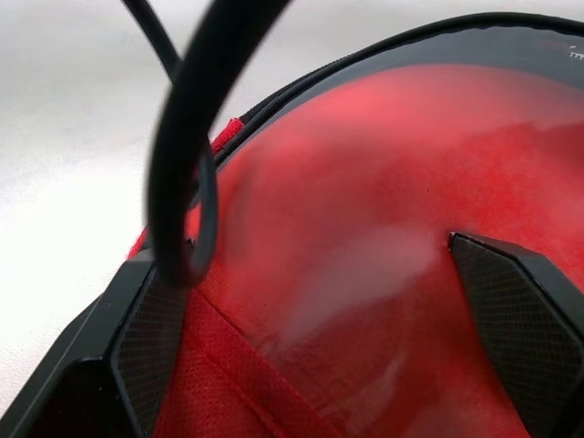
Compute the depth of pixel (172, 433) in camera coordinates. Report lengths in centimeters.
around 7.8 cm

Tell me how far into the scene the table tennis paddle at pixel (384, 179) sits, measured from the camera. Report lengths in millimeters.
around 115 mm

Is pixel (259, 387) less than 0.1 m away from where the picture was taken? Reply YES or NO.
YES

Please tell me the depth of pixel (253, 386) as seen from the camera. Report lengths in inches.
around 3.3 in

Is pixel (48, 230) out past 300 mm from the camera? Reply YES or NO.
NO

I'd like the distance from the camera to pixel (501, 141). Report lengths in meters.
around 0.121 m

